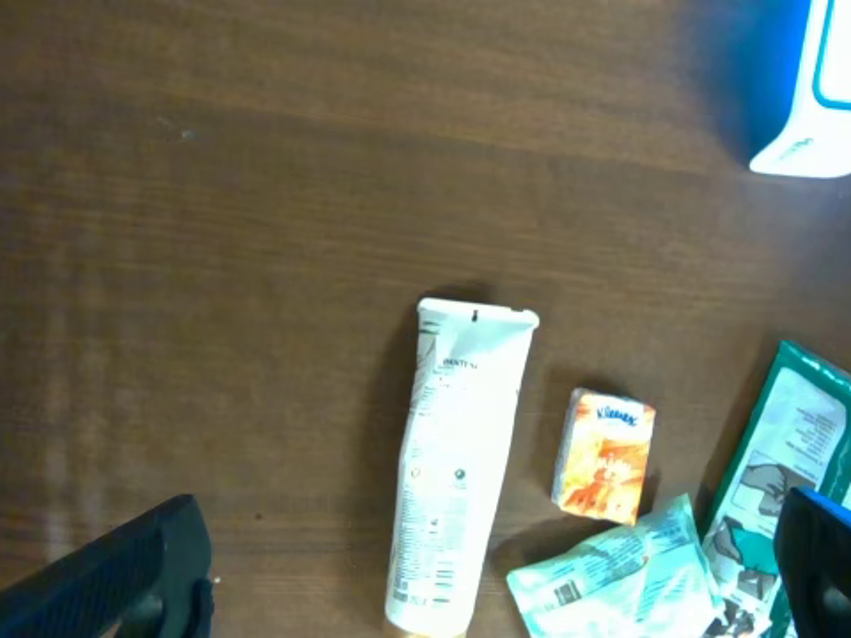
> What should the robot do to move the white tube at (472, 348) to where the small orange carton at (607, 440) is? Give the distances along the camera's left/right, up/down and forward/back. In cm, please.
right: 8.2 cm, down: 5.8 cm and forward: 1.5 cm
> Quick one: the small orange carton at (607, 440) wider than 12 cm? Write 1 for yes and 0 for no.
0
